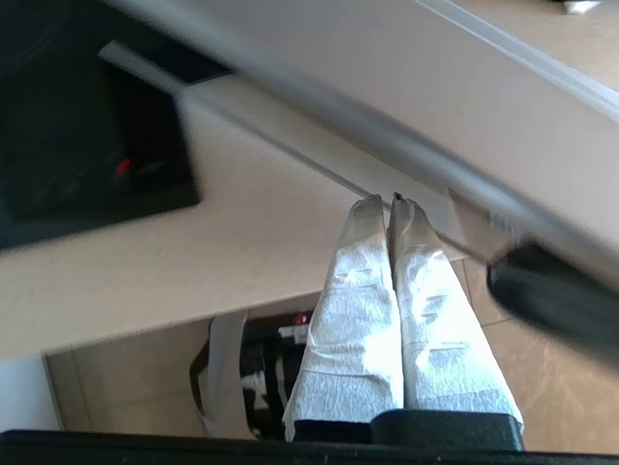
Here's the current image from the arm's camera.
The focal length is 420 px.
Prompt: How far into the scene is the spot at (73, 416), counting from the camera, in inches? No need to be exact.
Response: 51

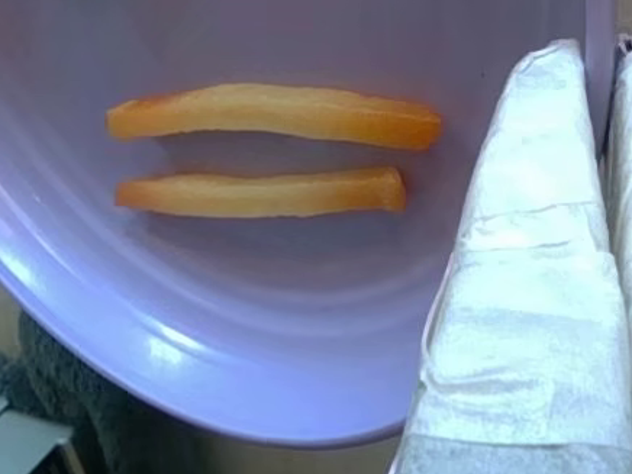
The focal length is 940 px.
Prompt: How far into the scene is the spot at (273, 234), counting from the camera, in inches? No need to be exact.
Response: 8

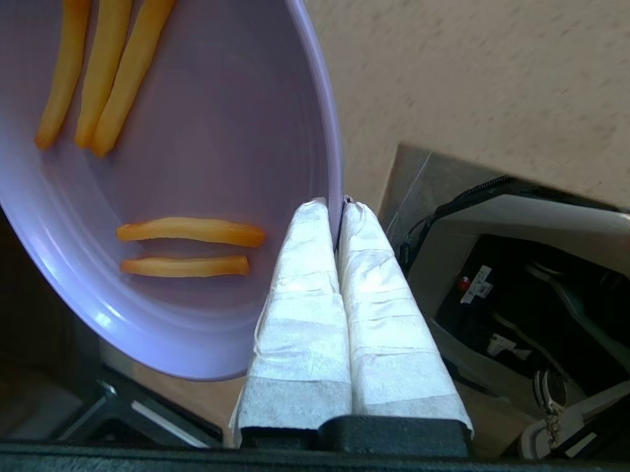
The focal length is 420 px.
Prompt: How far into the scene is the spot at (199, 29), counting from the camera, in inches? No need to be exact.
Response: 6

